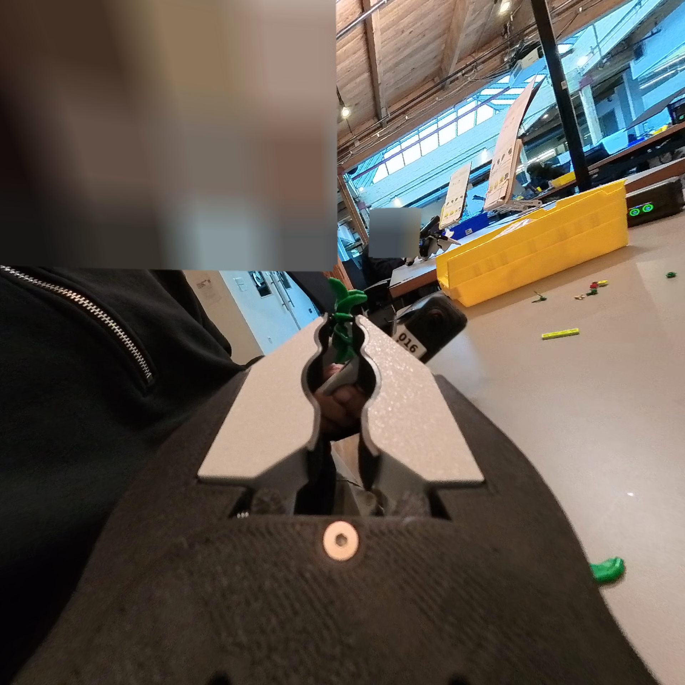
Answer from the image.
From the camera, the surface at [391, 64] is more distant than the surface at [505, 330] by 154 in.
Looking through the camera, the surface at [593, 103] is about 189 in away.
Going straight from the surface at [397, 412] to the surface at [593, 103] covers 295 in.
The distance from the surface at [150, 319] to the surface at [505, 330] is 16 in.
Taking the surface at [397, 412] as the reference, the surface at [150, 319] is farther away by 5 in.
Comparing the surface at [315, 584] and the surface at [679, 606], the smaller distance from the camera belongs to the surface at [315, 584].
